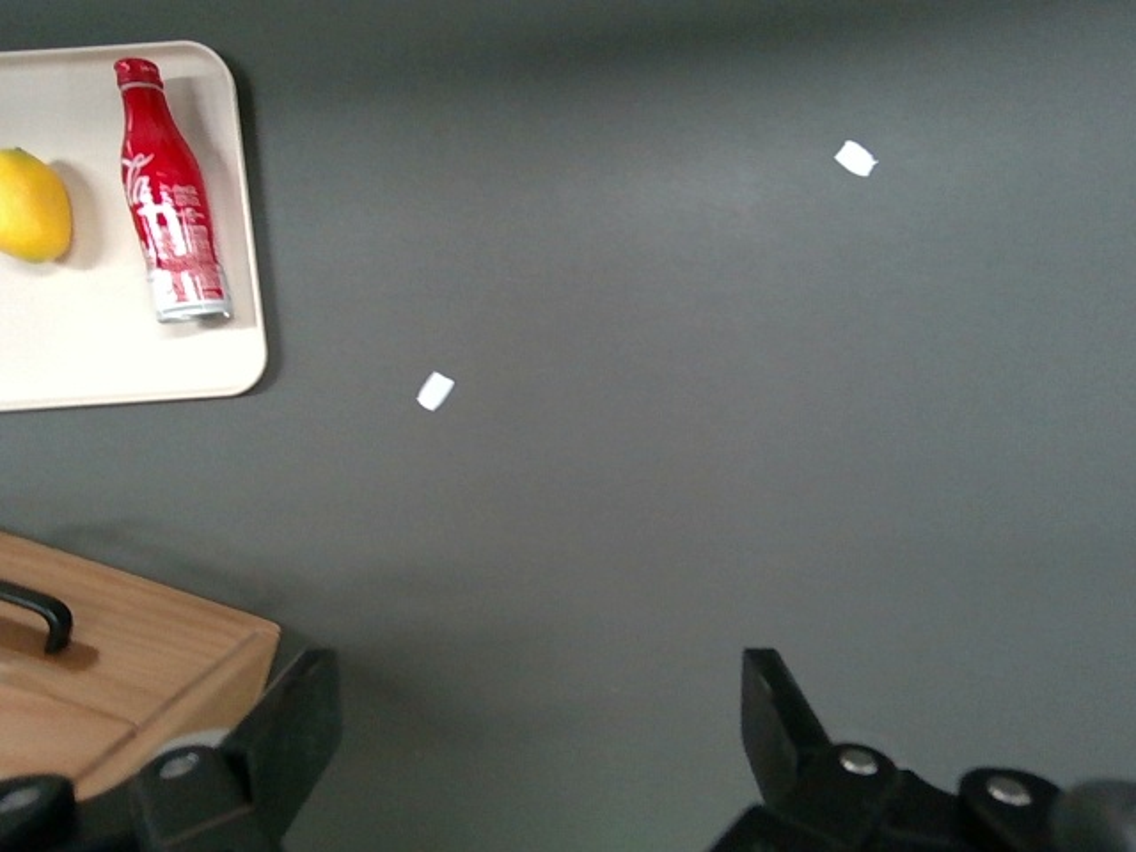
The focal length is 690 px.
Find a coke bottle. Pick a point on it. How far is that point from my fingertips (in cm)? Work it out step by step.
Where the fingertips would meet: at (533, 662), depth ≈ 15.5 cm
Coke bottle: at (167, 194), depth ≈ 49.6 cm
Ahead = object depth - fingertip depth = 49.6 - 15.5 = 34.1 cm
Right of the fingertips ≈ -28.9 cm
Down from the fingertips ≈ -22.4 cm
Distance = √(ahead² + right² + down²) = √(34.1² + (-28.9)² + (-22.4)²) = 50.0 cm
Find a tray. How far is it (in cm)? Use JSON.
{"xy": [71, 347], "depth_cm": 54.5}
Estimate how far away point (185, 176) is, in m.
0.503
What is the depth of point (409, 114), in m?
0.526
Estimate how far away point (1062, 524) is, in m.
0.561
